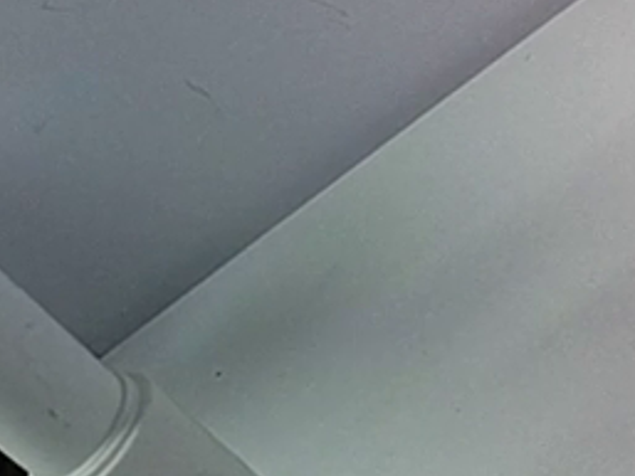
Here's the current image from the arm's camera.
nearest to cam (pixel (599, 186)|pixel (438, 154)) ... Pixel (599, 186)
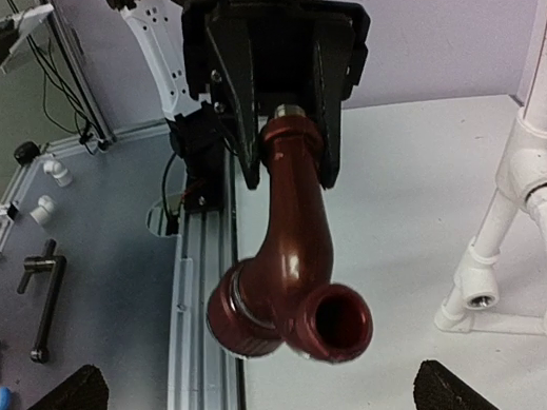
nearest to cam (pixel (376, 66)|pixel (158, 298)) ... Pixel (158, 298)
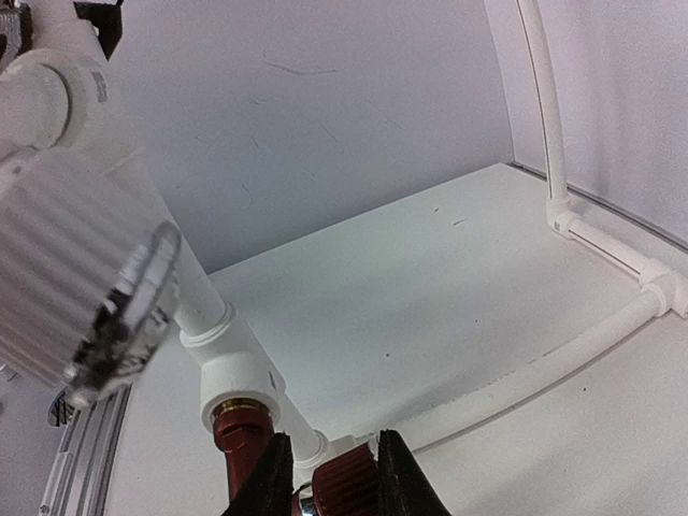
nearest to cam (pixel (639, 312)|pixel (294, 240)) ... Pixel (639, 312)
